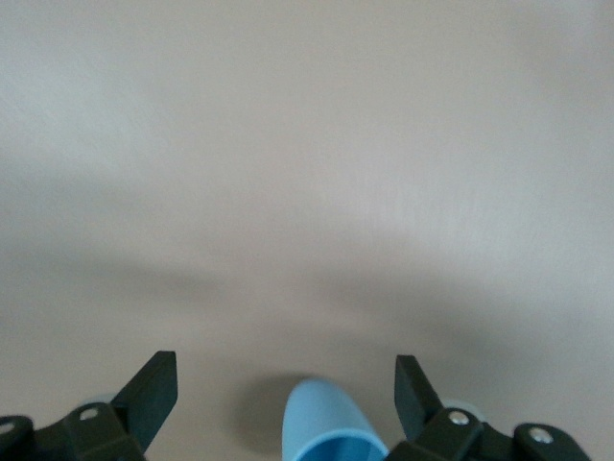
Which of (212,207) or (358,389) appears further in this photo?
(358,389)

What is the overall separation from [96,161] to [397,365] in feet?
0.950

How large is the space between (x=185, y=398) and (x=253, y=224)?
0.171 meters

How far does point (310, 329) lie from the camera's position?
0.348 meters

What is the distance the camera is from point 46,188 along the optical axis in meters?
0.304

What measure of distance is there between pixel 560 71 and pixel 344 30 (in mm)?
215

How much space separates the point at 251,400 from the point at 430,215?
243mm

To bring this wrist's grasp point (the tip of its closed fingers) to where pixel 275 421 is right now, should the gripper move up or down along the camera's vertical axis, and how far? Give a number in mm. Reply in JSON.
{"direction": "down", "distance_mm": 115}

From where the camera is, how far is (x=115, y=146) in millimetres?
308

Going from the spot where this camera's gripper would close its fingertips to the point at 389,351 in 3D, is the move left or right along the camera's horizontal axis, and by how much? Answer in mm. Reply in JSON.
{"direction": "right", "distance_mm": 88}

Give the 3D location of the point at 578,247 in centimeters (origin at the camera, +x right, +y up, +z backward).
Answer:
(27.8, -1.3, -38.0)

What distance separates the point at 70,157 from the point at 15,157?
0.134 feet

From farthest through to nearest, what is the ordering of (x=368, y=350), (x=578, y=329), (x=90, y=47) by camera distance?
(x=578, y=329)
(x=368, y=350)
(x=90, y=47)

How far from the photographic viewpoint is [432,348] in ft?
1.207

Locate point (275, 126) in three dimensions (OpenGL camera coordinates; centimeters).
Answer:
(-3.0, 9.5, -32.6)

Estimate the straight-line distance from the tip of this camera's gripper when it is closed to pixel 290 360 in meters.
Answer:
0.193

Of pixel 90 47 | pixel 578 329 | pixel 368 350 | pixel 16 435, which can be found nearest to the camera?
pixel 16 435

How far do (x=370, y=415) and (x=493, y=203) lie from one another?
0.791ft

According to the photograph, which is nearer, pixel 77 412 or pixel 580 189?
pixel 77 412

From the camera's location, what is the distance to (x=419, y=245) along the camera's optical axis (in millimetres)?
355

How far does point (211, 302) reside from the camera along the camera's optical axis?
1.091 ft

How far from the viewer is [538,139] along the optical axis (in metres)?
0.361

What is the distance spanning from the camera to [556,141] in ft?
1.193

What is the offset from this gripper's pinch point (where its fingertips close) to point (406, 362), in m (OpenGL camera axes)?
(0.047, 0.014, 0.024)

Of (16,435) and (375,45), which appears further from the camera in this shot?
(375,45)

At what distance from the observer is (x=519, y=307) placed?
1.239 ft

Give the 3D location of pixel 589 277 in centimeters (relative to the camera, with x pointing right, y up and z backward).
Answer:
(29.3, -4.4, -38.6)
